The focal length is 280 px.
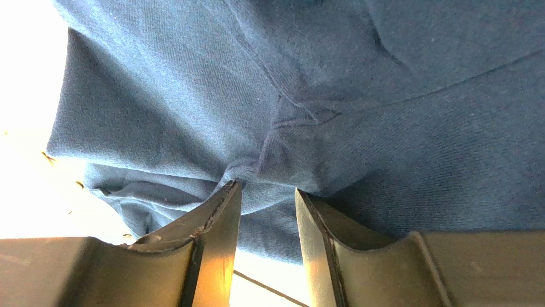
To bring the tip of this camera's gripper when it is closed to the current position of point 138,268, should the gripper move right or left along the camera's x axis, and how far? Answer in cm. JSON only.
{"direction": "left", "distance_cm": 2.0}

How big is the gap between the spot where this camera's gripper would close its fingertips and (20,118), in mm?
394

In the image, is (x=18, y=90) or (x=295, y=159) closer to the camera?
(x=295, y=159)

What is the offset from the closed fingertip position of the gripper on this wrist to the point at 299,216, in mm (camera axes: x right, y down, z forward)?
(15, 14, -17)

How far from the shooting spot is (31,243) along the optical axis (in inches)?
1.33

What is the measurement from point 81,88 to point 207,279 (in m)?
0.142

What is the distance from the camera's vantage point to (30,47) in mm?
197

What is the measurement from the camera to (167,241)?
68 mm

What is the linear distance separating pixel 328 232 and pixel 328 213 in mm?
18

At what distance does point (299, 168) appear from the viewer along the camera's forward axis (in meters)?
0.126

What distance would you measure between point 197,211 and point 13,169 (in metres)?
0.555

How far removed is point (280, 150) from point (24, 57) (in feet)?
0.736

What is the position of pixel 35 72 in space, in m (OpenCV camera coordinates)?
(-0.192, -0.066, 0.223)

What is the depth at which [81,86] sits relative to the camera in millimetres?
156

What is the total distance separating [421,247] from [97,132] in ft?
0.589

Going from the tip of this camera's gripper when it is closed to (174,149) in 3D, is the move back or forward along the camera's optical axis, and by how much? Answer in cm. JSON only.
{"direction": "forward", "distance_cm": 2.4}

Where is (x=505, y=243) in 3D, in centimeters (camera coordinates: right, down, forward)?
(2.9, 1.1, 3.3)

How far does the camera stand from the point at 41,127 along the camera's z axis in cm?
34.2

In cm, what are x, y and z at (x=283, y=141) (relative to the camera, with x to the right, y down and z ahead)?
(0.7, -0.5, 12.7)

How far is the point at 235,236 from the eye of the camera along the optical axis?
12.4 cm

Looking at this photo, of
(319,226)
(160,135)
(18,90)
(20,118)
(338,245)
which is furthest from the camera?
(20,118)

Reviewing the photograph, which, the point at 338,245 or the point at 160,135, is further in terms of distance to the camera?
the point at 160,135

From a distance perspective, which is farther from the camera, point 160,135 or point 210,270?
point 160,135

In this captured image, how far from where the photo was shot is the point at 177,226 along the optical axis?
8.4 cm

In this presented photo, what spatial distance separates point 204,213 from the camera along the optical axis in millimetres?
95

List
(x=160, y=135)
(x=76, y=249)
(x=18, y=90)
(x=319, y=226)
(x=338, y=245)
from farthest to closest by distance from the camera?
1. (x=18, y=90)
2. (x=160, y=135)
3. (x=319, y=226)
4. (x=338, y=245)
5. (x=76, y=249)

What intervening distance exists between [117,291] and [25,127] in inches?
18.75
